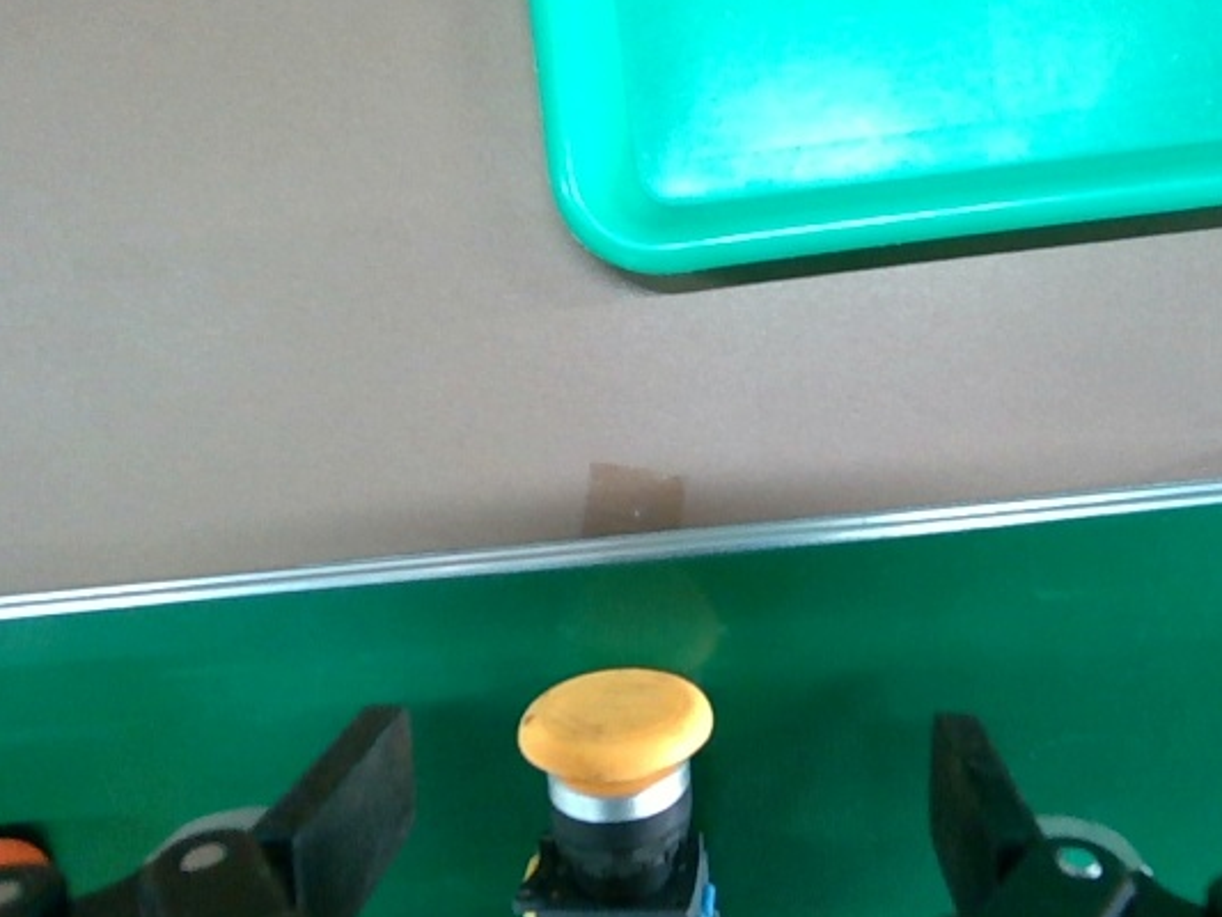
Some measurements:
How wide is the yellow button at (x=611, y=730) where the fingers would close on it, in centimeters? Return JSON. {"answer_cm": 3.6}
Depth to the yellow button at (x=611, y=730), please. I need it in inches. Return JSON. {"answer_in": 6.5}
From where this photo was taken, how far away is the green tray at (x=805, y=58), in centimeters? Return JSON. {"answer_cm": 25.9}
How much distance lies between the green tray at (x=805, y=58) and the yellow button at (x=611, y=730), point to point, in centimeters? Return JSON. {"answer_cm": 19.3}
